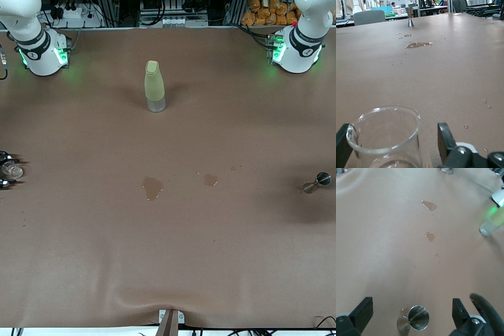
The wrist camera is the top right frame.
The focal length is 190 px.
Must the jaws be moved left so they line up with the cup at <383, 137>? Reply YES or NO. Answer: YES
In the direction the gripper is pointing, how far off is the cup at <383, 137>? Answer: 15 millimetres
